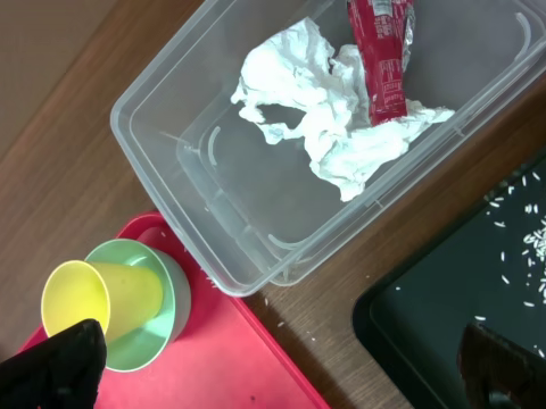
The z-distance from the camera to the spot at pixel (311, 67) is twenty-nine centimetres.
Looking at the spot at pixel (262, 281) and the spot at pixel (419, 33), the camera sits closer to the spot at pixel (262, 281).
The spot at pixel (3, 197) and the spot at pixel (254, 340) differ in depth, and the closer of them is the spot at pixel (254, 340).
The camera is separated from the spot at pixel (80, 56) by forty-five centimetres.
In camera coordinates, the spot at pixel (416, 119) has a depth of twenty-eight centimetres.
